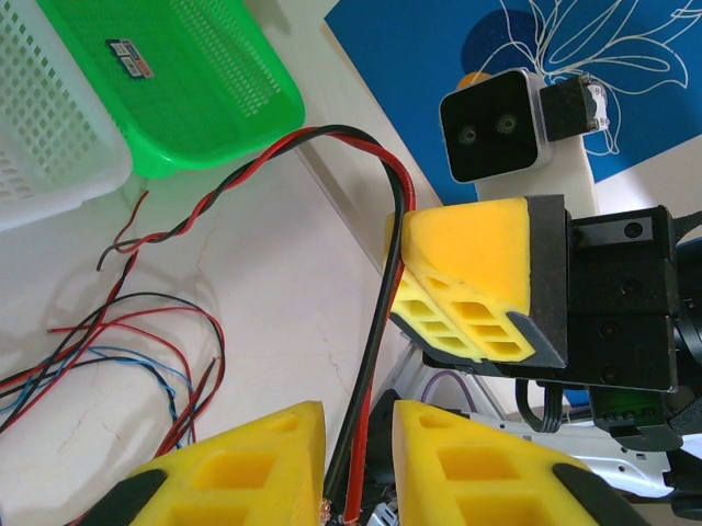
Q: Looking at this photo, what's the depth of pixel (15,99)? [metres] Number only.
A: 0.382
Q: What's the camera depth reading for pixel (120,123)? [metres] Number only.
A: 0.391
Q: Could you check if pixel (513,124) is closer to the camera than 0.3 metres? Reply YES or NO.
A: YES
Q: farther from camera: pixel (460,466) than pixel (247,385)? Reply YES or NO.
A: NO
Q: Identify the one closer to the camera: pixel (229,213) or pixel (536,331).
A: pixel (536,331)
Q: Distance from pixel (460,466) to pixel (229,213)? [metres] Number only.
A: 0.518
